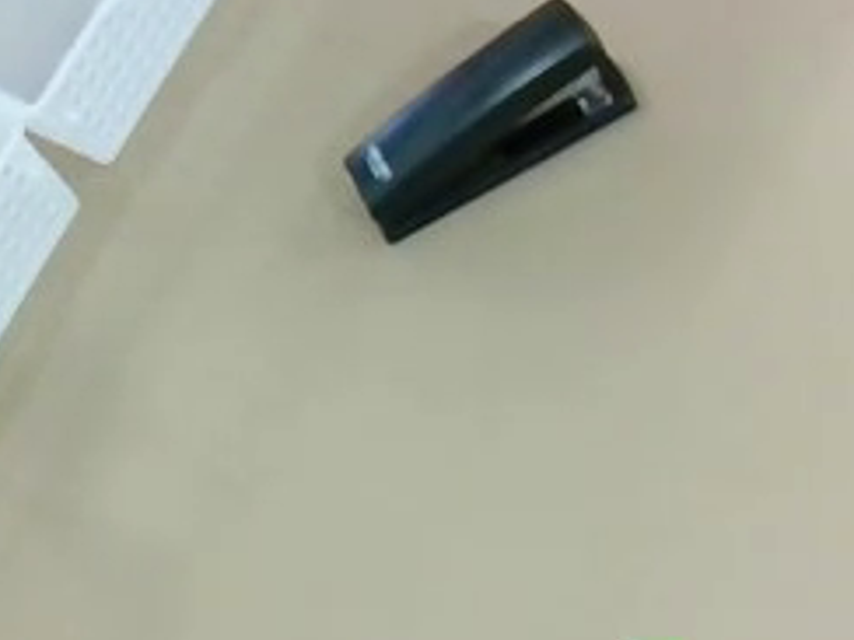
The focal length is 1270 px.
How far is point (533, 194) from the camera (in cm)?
50.9
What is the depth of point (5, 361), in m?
0.583
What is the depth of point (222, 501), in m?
0.518
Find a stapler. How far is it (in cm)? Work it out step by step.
Location: (495, 117)
Edges: (363, 201), (605, 46)
Apparent size = sqrt((605 - 363)**2 + (201 - 46)**2) = 287 px
Real size ~ 11.3 cm
Depth = focal length * real size / apparent size = 1270 * 11.3 / 287 = 50.0 cm
